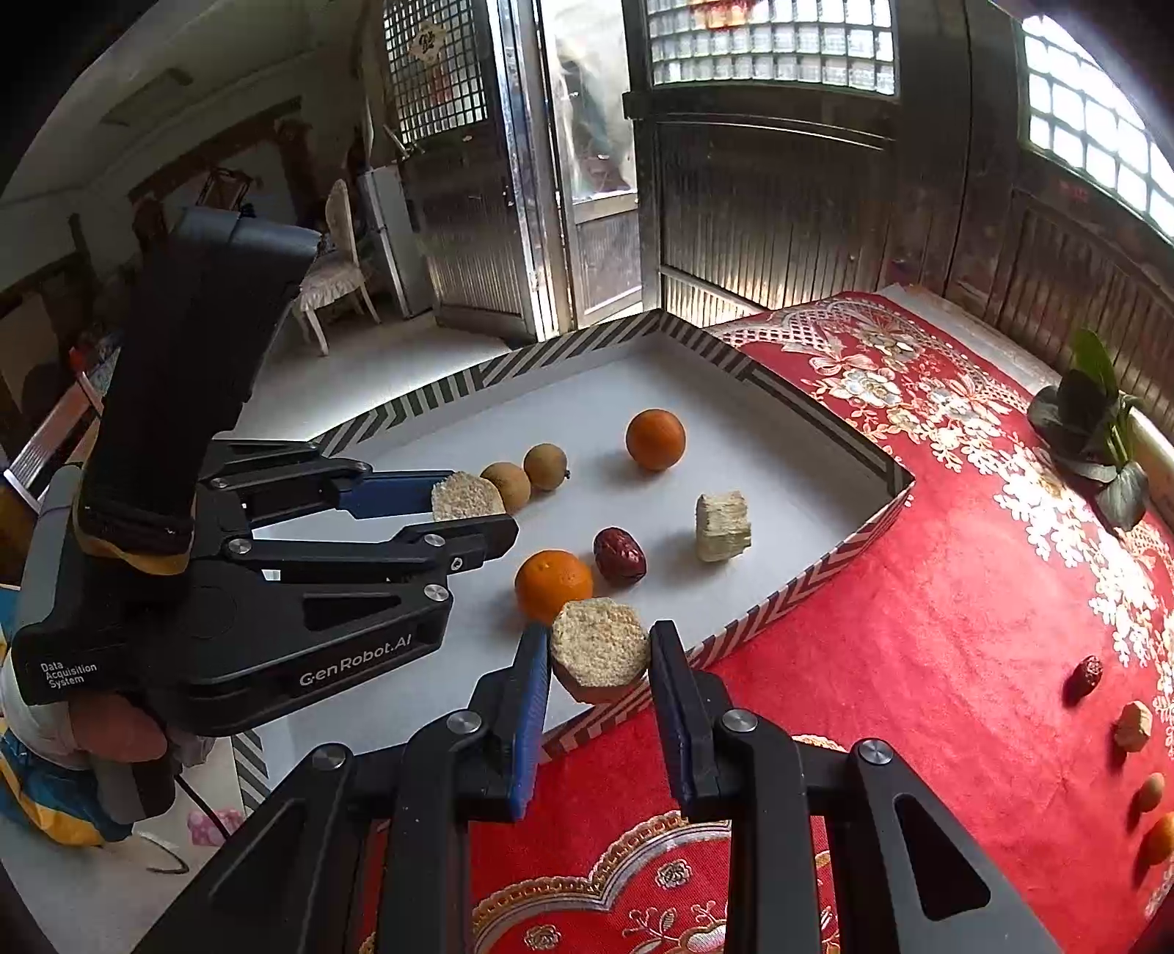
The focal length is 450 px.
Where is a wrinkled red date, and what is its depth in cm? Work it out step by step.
Position in the image: (621, 561)
Endpoints: (604, 529), (631, 582)
Size in the image = sqrt((631 - 604)^2 + (582 - 529)^2) = 59 px
Real size ≈ 2.7 cm
Depth = focal length * real size / size in the image = 450 * 2.7 / 59 = 20.6 cm
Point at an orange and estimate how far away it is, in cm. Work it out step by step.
Position in the image: (552, 577)
Endpoints: (519, 605), (582, 562)
Size in the image = sqrt((582 - 519)^2 + (605 - 562)^2) = 76 px
Real size ≈ 3.1 cm
Depth = focal length * real size / size in the image = 450 * 3.1 / 76 = 18.4 cm
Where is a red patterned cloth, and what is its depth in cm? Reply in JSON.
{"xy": [943, 643], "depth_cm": 16.4}
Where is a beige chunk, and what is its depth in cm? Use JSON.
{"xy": [596, 637], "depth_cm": 11.5}
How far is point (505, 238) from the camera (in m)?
1.643
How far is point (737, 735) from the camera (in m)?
0.071
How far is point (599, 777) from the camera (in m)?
0.150
